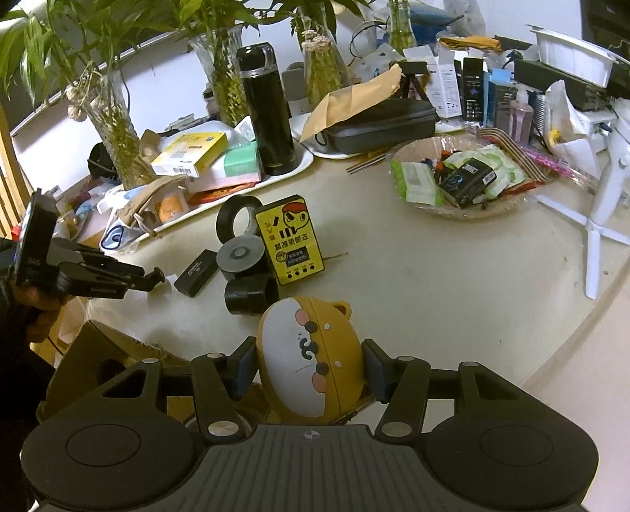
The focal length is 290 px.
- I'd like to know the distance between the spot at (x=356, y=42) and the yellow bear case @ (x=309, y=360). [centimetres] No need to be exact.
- 126 cm.
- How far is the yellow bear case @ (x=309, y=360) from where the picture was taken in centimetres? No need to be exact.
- 11 cm.
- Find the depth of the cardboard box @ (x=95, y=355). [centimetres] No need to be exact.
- 25 cm.
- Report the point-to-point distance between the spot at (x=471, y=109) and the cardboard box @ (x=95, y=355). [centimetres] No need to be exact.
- 81 cm.
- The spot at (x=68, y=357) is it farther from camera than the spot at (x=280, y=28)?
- No.
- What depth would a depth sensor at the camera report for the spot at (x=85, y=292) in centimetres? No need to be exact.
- 24 cm.
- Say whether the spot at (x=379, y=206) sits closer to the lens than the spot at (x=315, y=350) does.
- No.
